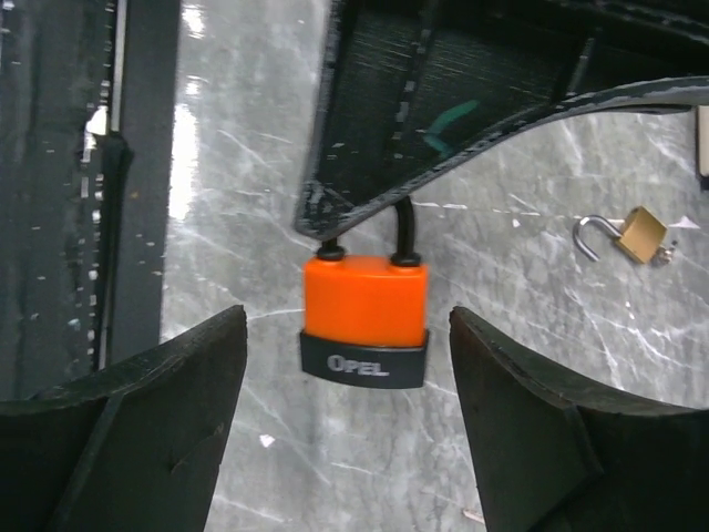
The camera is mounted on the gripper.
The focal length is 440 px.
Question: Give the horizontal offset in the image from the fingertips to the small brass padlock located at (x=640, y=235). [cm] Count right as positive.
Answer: 22.8

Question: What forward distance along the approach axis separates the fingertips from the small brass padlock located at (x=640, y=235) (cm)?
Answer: 16.1

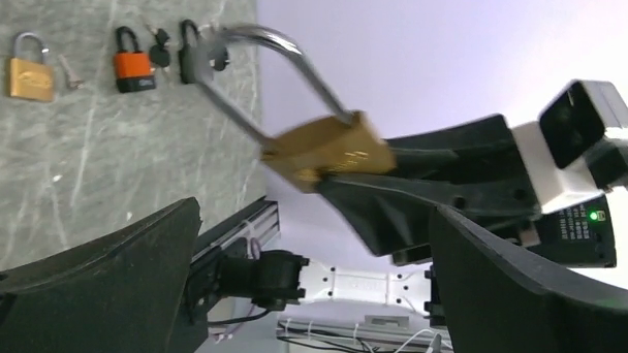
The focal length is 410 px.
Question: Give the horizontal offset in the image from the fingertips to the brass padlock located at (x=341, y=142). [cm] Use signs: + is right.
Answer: 1.1

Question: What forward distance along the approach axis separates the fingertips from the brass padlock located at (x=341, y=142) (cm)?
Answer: 4.6

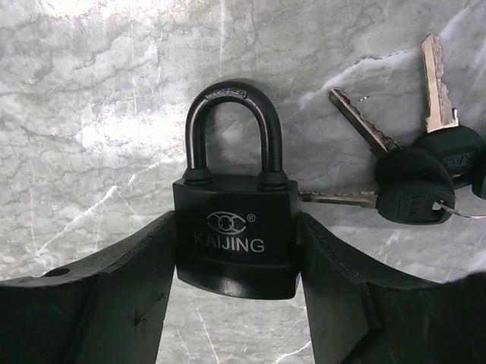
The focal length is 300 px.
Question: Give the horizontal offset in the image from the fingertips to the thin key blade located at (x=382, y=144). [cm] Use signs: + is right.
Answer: 6.0

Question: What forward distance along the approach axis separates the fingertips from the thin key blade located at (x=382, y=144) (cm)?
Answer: 0.8

